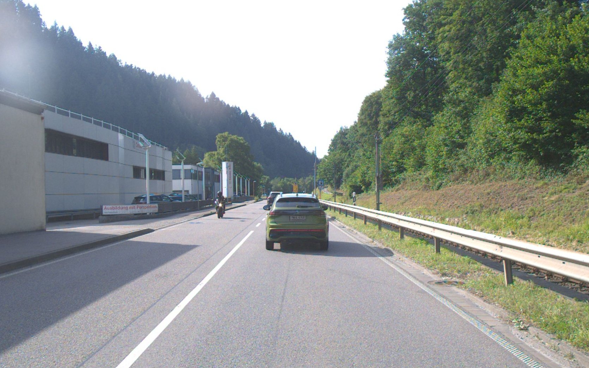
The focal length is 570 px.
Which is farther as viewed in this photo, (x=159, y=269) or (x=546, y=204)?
(x=546, y=204)

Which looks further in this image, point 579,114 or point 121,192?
point 121,192

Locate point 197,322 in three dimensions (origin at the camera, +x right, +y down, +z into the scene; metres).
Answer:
(-1.16, 1.58, 6.84)

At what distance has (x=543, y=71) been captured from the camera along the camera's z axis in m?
30.9

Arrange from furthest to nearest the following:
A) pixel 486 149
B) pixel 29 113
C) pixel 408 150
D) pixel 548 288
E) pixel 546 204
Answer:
pixel 408 150 > pixel 486 149 > pixel 546 204 > pixel 29 113 > pixel 548 288

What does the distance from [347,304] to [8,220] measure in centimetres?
1410

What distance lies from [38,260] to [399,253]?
832 cm

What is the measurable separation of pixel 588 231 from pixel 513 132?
12808 mm

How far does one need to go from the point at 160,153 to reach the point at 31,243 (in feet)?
180

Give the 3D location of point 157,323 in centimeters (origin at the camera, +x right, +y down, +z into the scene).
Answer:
(-163, 158, 678)

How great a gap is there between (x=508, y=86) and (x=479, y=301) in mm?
27154

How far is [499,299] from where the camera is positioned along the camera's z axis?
783 centimetres

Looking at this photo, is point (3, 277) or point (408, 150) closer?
point (3, 277)

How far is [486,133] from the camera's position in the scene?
38.9m

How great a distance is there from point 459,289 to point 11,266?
27.7ft

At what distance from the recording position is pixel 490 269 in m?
10.3

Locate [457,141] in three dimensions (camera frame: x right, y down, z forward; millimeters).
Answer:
(14384, -3582, 50143)

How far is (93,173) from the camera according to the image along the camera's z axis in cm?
4527

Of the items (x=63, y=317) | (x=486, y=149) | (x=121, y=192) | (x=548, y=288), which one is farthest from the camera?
(x=121, y=192)

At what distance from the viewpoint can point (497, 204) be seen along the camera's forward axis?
31.6 m

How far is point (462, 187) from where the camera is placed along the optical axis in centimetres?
4291

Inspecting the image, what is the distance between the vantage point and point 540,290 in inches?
321

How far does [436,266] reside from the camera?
37.1 ft
